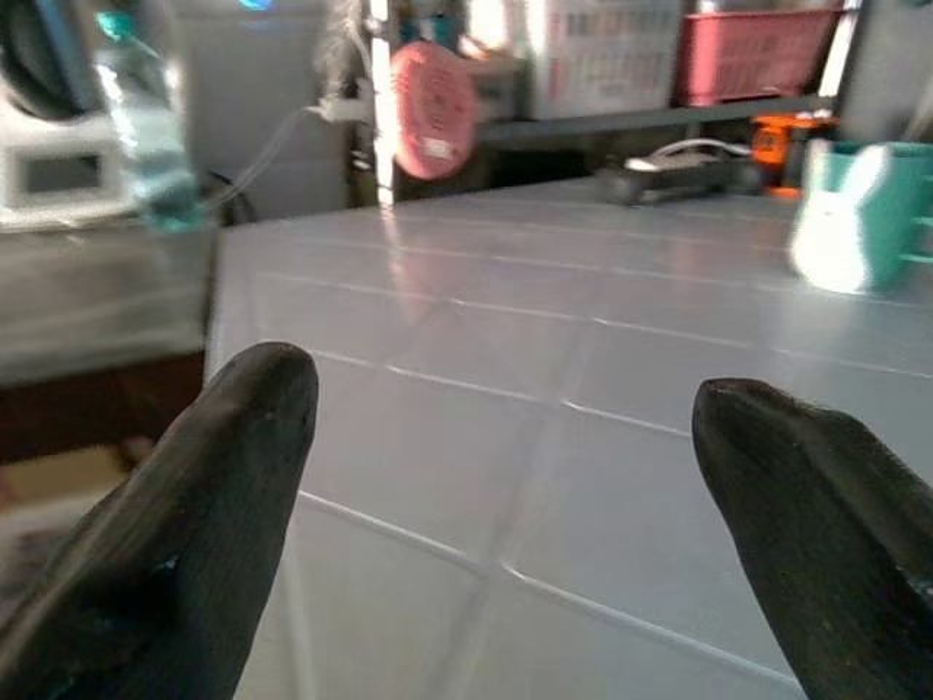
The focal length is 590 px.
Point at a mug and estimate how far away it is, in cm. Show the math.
Location: (863, 215)
Opposite edges: (860, 292), (863, 146)
Size in pixels = √((863 − 860)² + (292 − 146)²) = 146 px
Actual size ≈ 9.5 cm
Distance = focal length × actual size / size in pixels = 590 × 9.5 / 146 = 38.4 cm
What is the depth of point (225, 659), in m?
0.068
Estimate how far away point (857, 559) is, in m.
0.063
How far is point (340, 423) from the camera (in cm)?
29.2
